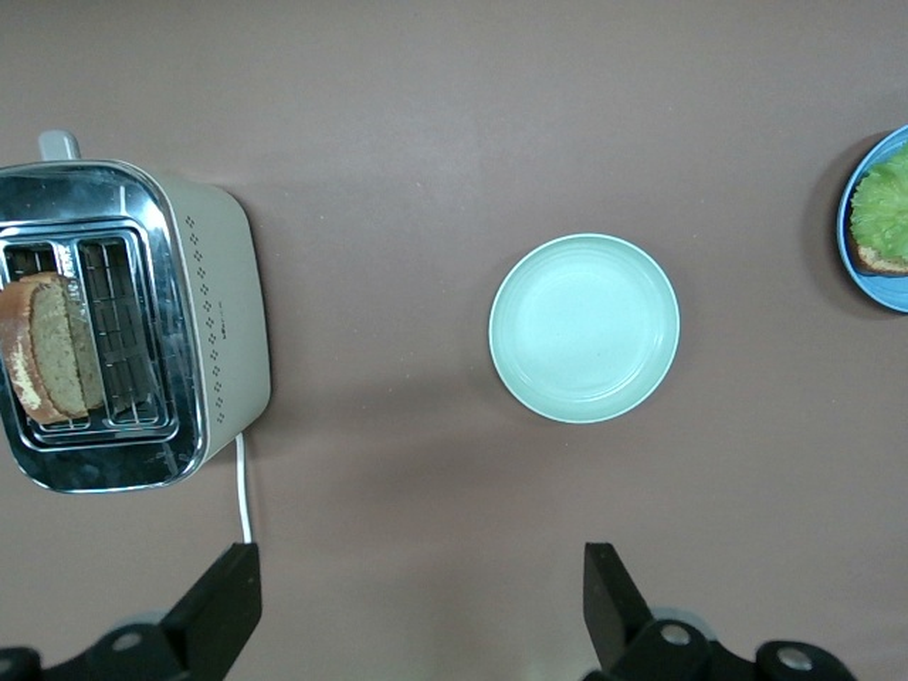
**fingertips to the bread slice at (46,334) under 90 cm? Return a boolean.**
true

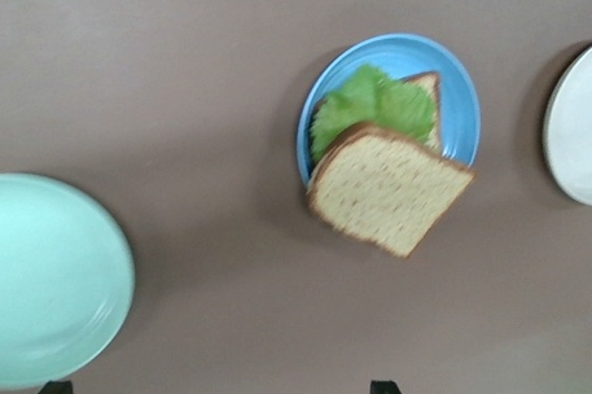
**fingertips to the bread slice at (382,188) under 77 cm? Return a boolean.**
true

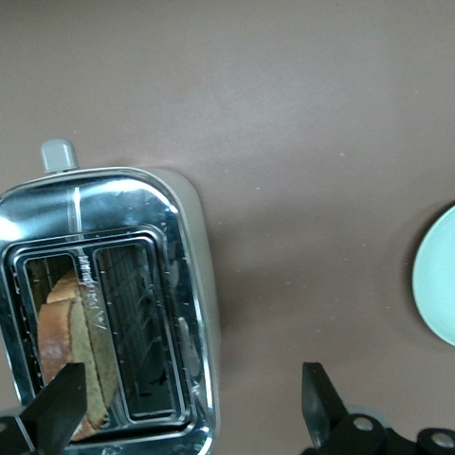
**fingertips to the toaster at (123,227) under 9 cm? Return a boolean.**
false

